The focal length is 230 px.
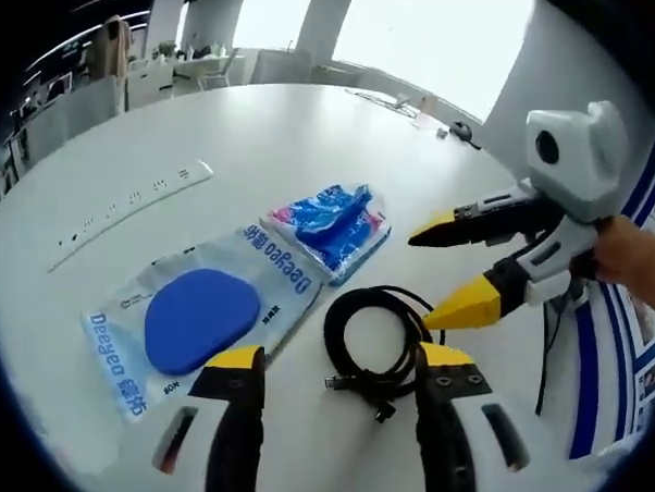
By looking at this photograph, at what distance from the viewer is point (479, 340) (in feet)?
0.704

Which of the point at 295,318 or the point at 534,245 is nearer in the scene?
the point at 534,245

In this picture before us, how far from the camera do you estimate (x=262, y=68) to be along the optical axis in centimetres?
144.3

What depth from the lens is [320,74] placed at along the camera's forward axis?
160.4 centimetres

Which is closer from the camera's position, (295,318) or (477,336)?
(295,318)

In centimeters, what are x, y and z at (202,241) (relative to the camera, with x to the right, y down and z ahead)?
(-13.3, -0.5, 21.9)

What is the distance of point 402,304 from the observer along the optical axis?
218mm

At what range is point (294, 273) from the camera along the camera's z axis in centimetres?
19.7

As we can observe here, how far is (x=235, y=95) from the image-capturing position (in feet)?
2.011

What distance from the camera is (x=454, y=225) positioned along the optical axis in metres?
0.168

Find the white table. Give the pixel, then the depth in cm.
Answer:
(259, 130), 43.0 cm

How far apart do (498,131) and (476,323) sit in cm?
211.2

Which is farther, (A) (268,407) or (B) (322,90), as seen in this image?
(B) (322,90)

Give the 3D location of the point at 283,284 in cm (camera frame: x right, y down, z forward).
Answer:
(-3.8, 3.3, 19.5)

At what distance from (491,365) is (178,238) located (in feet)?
1.263

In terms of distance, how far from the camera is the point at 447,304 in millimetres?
117

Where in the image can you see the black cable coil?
(373, 342)

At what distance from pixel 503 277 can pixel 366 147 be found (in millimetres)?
462

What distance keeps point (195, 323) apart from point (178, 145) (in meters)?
0.356
